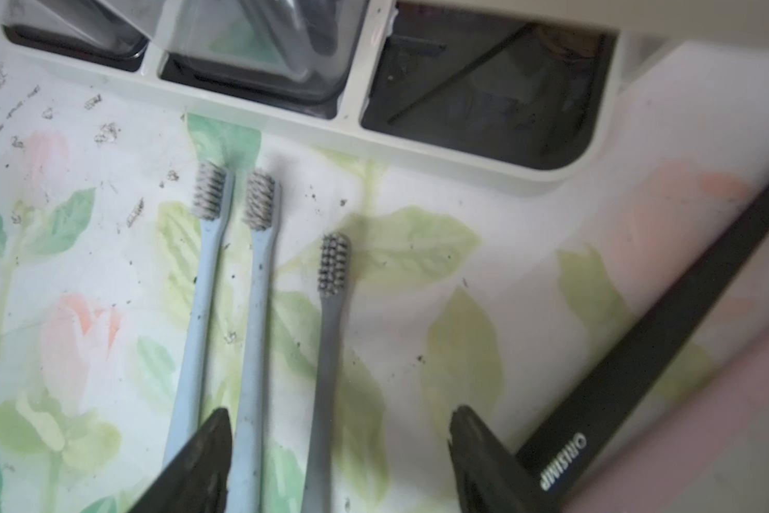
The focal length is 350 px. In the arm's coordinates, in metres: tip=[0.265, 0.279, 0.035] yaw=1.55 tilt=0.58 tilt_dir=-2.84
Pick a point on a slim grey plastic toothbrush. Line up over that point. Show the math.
Slim grey plastic toothbrush: at (337, 251)
Spot straight below the gripper: (358, 385)
Offset right in the image ≈ -0.007 m
Offset up in the image ≈ 0.043 m
Image right, in the arm's axes = (cos(yaw), sin(yaw)) = (cos(1.55), sin(1.55)) = (0.021, 1.000)
Image up, in the arm's axes = (-sin(yaw), cos(yaw)) = (-1.000, 0.021)
Move = offset right · image right + offset up · image up = -0.007 · (0.021, 1.000) + 0.043 · (-1.000, 0.021) = (-0.043, -0.006) m
New position = tip + move = (0.265, 0.279) + (-0.043, -0.006) = (0.222, 0.273) m
Length of the move = √((-0.043)² + (-0.006)²) = 0.043 m
Lined up already (within 0.02 m)? 0.043 ≥ 0.02, so no
